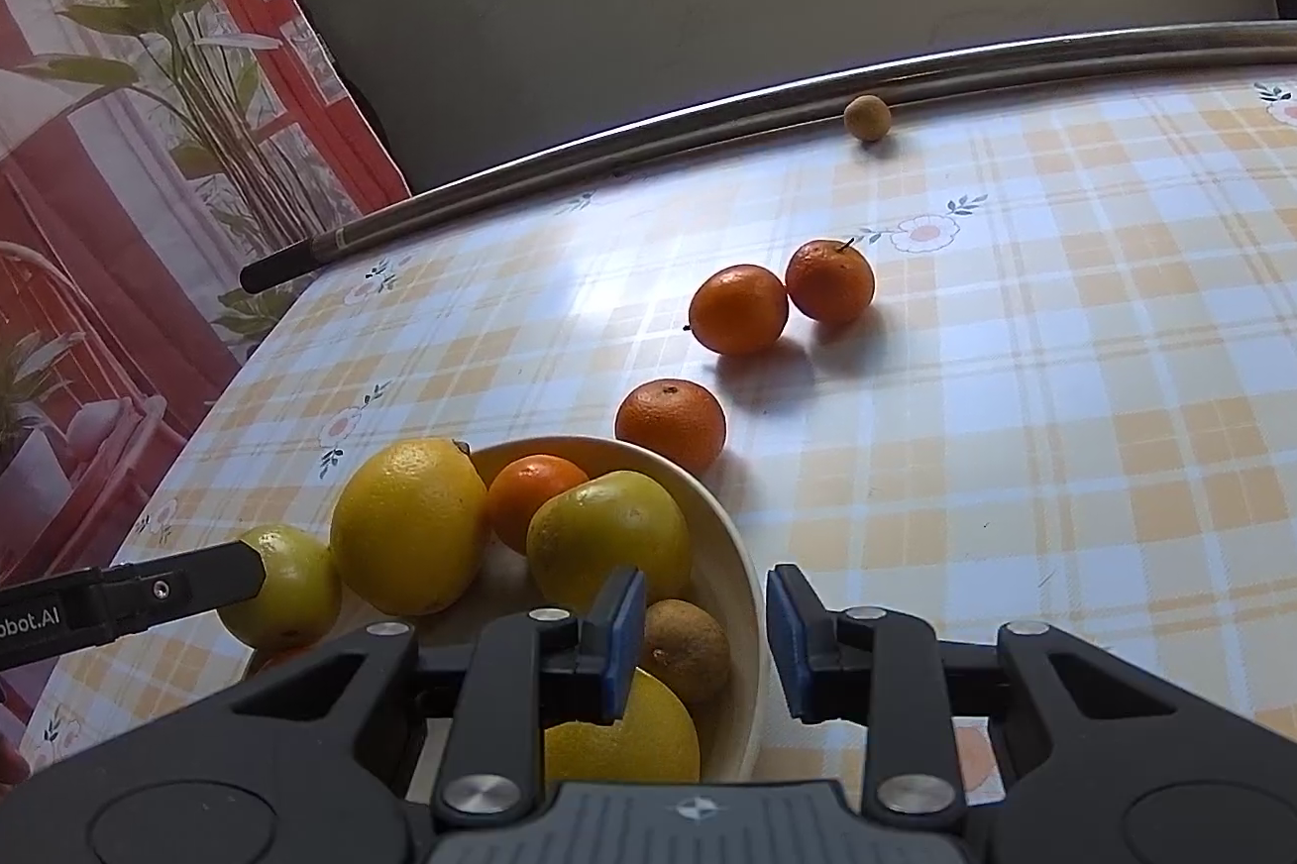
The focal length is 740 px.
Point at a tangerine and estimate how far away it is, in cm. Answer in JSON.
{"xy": [670, 425], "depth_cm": 24.2}
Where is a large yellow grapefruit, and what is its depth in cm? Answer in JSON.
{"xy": [407, 524], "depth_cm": 22.1}
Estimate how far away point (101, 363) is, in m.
0.648
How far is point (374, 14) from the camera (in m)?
1.411
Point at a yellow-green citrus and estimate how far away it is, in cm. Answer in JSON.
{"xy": [608, 538], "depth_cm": 19.1}
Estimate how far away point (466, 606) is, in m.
0.246
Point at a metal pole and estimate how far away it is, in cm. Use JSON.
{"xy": [1000, 57], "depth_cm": 38.2}
